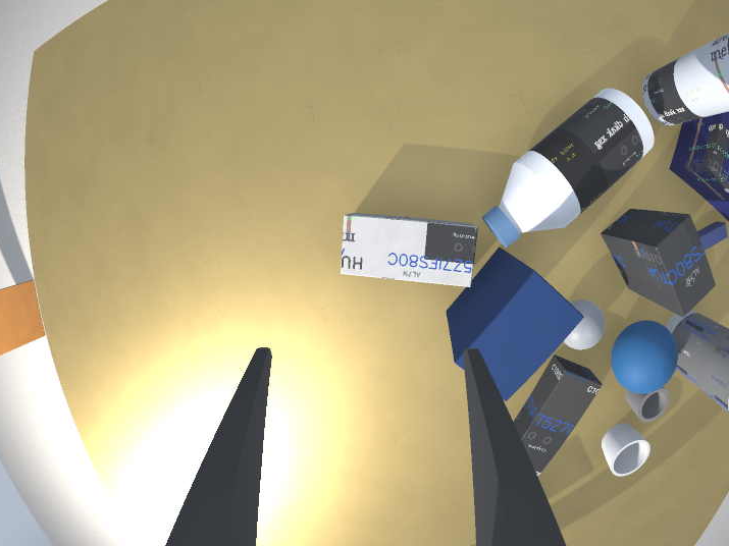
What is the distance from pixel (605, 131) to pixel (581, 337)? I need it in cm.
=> 15.9
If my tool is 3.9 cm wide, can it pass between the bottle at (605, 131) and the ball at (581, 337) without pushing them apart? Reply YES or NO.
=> YES
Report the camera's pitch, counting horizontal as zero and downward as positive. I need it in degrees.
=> 75
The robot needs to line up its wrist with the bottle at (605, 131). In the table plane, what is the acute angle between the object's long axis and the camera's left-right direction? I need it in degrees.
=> 41
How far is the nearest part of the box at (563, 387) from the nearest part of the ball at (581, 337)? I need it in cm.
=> 1.8
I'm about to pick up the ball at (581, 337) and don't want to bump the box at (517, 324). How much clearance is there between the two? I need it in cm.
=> 3.2
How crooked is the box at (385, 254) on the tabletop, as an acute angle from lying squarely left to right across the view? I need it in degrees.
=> 4
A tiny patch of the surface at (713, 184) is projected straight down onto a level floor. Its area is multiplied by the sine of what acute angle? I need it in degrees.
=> 0
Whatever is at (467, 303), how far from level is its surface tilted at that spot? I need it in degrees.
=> 90
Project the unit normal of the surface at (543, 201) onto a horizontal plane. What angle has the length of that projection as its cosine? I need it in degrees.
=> 59
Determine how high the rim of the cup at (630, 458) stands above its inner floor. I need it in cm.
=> 3.1
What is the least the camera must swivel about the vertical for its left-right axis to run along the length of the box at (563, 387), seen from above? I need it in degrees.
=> 69
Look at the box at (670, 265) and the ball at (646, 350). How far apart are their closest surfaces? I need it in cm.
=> 2.3
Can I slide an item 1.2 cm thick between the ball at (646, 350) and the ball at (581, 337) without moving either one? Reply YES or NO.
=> YES
